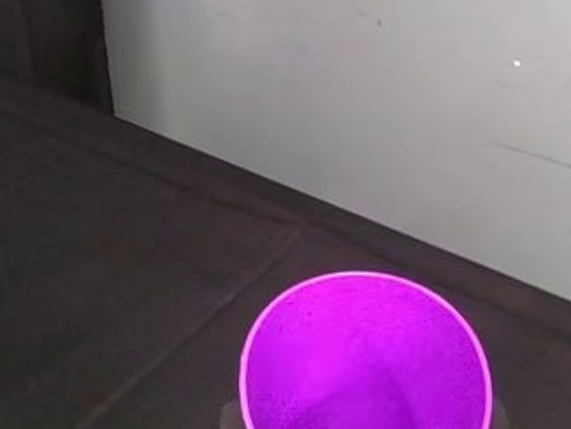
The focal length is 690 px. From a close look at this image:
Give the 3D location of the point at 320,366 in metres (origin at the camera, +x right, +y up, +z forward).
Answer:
(0.010, -0.041, 0.187)

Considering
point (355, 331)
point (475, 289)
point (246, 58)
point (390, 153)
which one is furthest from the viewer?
point (246, 58)

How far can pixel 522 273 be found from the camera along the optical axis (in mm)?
767

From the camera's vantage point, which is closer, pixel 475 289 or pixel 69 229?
pixel 475 289

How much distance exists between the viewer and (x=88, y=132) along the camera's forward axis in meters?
0.619

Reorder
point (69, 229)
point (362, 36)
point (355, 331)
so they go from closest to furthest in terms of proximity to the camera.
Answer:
point (355, 331), point (69, 229), point (362, 36)

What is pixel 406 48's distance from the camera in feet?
2.389

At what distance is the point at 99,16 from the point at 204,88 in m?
0.184

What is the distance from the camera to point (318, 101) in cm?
83.8

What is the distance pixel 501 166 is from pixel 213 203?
0.345 meters

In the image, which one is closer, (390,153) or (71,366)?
(71,366)

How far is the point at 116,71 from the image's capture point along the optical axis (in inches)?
41.52

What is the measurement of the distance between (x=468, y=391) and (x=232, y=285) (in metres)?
0.297

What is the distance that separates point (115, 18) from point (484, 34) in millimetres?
561

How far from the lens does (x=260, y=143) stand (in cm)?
93.5

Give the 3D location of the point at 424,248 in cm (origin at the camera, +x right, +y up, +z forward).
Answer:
(9.8, -2.4, 48.2)

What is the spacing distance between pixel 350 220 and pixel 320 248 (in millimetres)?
40

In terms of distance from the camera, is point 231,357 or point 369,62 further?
point 369,62

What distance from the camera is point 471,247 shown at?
0.794 meters

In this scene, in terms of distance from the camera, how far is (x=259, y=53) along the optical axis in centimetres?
86.3

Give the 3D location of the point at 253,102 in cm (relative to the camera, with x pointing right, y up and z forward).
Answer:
(-4.0, 14.6, 90.9)

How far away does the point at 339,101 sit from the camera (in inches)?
32.21

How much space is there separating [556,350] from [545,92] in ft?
1.089
